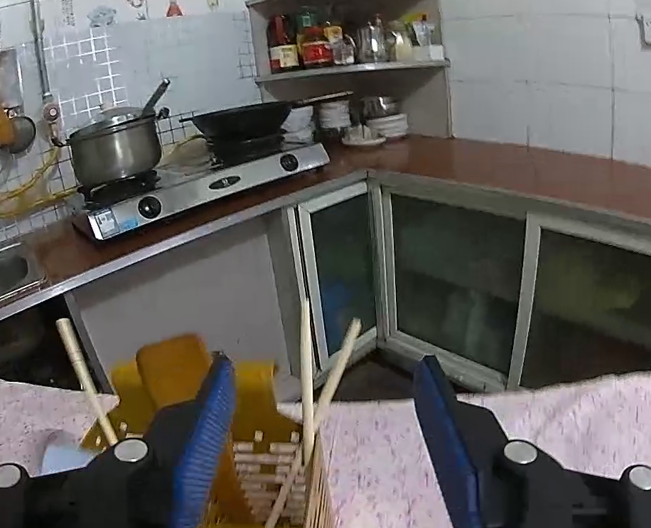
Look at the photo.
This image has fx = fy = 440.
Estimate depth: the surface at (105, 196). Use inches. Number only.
38.9

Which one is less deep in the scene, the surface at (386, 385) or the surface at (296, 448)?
surface at (296, 448)

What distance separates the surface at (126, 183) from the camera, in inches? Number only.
41.6

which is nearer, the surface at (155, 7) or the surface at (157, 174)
surface at (157, 174)

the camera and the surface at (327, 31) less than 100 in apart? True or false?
true

